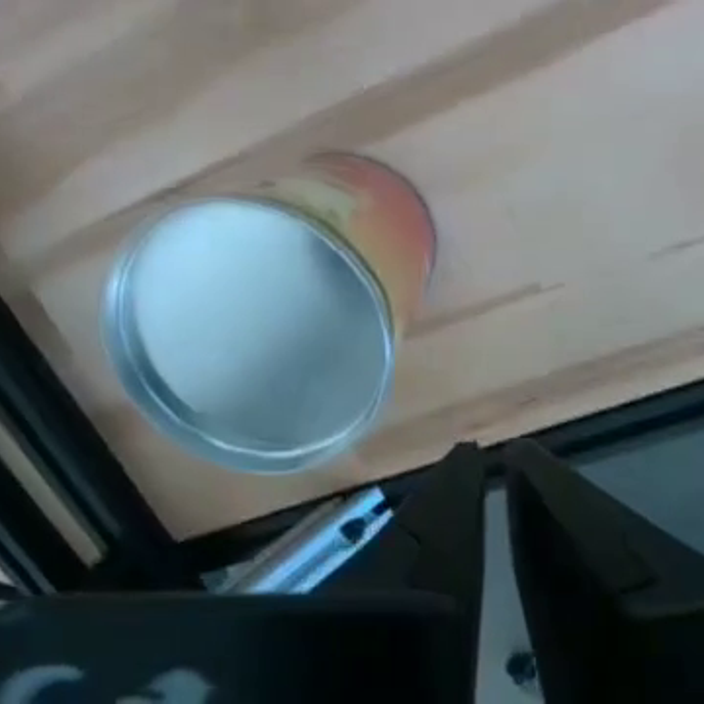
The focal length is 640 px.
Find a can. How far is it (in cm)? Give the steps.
Position in the image: (266, 286)
Endpoints: (124, 252), (396, 346)
Apparent size = √((396 − 124)² + (346 − 252)²) = 288 px
True size ≈ 6.4 cm
Distance from the camera = focal length × true size / apparent size = 640 × 6.4 / 288 = 14.2 cm
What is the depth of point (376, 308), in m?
0.143
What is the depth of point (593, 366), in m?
0.246
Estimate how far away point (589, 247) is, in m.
0.226
